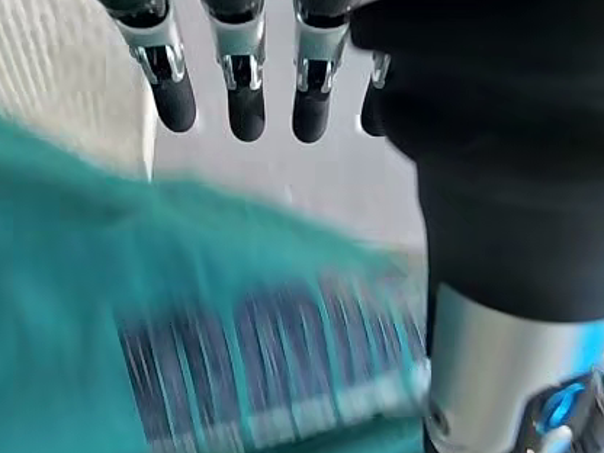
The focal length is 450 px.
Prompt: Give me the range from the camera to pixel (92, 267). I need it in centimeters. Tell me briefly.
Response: Depth: 11.9cm.

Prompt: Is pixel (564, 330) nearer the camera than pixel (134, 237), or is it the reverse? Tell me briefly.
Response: Pixel (564, 330) is nearer.

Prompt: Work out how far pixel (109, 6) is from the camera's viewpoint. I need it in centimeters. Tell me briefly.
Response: Approximately 10.9cm.

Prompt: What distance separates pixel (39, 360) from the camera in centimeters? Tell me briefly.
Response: Looks like 10.6cm.

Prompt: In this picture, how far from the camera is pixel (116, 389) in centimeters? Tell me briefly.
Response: The camera is 11.0cm from pixel (116, 389).

